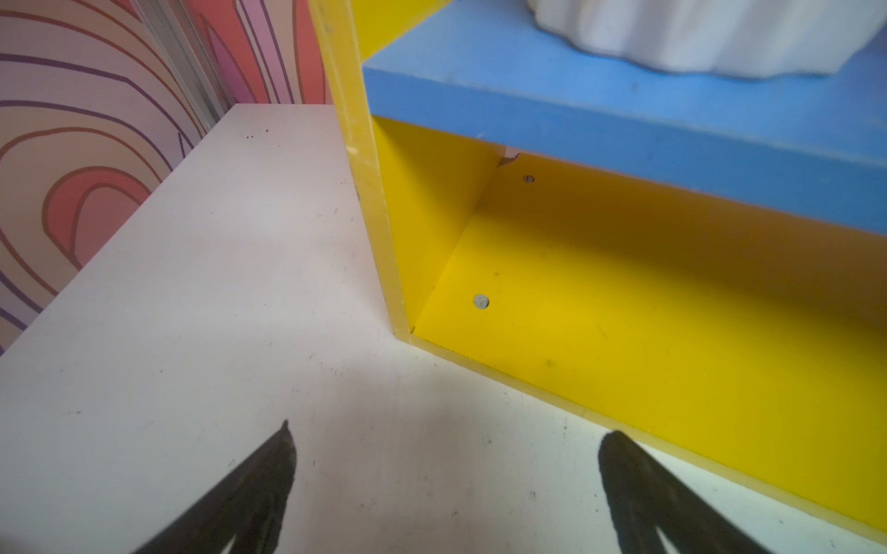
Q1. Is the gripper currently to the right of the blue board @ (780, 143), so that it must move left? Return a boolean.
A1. false

